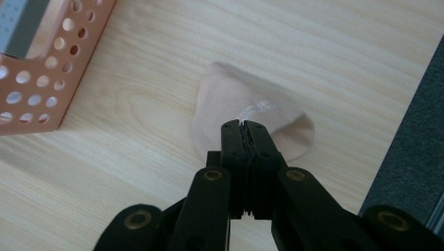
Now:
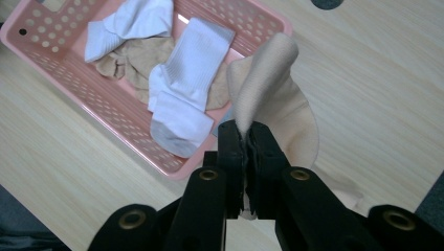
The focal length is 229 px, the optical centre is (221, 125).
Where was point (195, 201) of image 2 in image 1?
on the gripper
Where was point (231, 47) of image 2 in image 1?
out of view
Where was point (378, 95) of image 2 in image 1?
out of view
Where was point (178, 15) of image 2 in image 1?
out of view
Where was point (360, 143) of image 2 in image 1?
[303, 40]
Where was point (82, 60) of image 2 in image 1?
out of view
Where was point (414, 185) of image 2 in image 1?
[393, 86]
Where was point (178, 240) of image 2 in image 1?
on the gripper
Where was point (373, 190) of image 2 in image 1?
[333, 108]
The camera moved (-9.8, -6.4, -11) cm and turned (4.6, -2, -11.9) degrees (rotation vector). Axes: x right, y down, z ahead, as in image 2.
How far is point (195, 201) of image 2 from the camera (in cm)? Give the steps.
Match in image 1: it moves with the camera, so can't triangulate
Depth by eye ≈ 6.1 cm
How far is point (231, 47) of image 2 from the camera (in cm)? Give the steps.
Match in image 1: out of view, so can't triangulate
Depth by eye ≈ 32.8 cm
